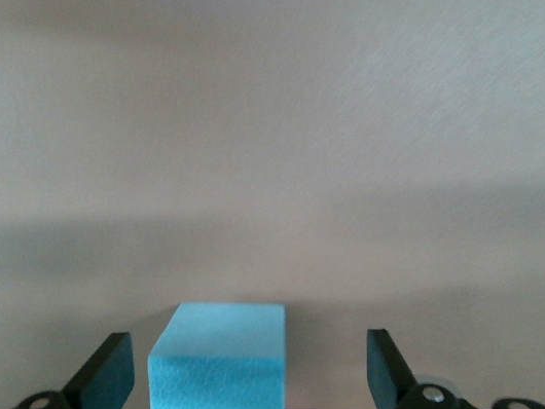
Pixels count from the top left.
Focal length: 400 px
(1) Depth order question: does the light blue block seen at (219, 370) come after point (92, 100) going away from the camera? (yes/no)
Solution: no
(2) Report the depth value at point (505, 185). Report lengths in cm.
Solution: ~21.6 centimeters
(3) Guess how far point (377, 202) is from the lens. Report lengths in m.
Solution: ~0.219 meters
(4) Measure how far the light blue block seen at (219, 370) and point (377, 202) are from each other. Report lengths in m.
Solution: ~0.118 meters
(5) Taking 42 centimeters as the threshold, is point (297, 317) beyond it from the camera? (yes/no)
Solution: no
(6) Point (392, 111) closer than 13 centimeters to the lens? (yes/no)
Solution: no
